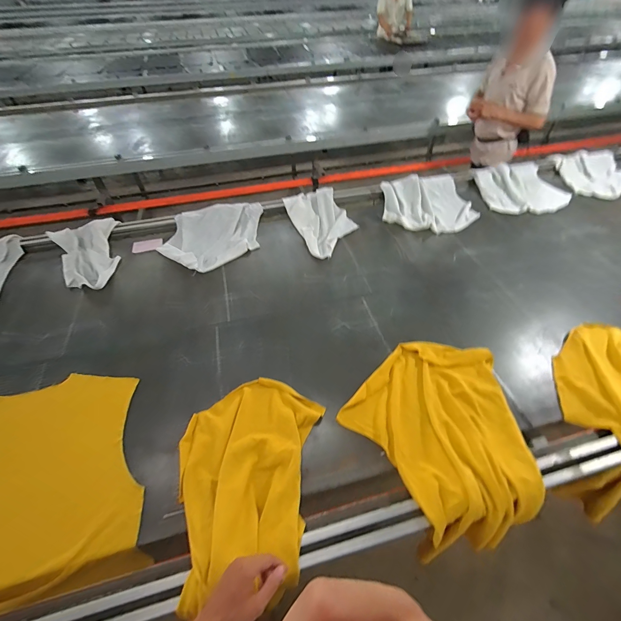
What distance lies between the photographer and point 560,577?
1.177 metres

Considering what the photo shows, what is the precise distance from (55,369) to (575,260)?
5.646 feet

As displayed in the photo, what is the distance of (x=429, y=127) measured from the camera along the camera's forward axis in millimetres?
2061

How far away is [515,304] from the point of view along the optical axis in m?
1.023

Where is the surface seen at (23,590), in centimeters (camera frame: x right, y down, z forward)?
(-56.8, 55.4, 61.4)

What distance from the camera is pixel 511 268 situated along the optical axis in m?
1.113

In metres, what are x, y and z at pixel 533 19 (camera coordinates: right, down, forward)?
(1.122, -1.461, 1.556)

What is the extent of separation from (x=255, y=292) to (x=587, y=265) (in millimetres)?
1178

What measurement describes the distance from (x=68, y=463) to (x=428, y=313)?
109.9cm

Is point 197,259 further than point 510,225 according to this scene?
No

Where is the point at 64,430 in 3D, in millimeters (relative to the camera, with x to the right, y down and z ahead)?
(-668, 326, 841)

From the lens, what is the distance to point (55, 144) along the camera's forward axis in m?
1.812

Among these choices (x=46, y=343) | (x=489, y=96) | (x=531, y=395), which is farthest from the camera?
(x=489, y=96)

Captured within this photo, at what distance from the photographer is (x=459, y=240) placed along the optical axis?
1.237 m

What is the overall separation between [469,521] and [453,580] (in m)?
0.813

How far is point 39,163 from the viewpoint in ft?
6.258

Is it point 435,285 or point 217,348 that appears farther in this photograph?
point 435,285

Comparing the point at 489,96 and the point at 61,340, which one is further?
the point at 489,96

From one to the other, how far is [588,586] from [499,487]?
3.431 ft

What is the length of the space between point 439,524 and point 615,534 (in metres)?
1.197

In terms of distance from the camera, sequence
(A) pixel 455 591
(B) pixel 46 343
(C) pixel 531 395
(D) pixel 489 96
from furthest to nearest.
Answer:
1. (D) pixel 489 96
2. (A) pixel 455 591
3. (B) pixel 46 343
4. (C) pixel 531 395

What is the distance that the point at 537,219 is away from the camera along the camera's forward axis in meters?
1.328

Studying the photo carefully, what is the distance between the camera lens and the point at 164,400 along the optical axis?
2.764 feet
